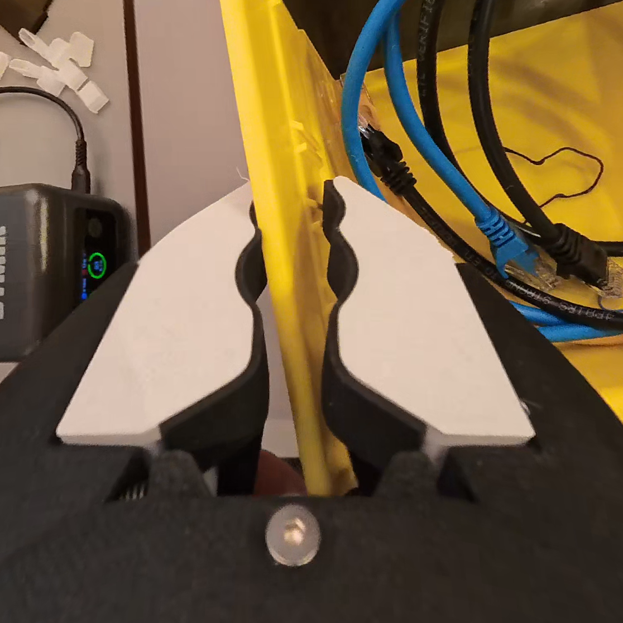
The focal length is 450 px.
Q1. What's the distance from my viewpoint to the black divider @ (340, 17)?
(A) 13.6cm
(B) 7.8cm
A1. A

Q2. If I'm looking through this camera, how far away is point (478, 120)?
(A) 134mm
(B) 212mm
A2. A

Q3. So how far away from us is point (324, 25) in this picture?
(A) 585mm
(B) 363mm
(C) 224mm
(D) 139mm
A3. D

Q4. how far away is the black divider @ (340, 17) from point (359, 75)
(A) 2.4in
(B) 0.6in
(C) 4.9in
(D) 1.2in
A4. D

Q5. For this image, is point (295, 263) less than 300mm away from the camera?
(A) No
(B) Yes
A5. B

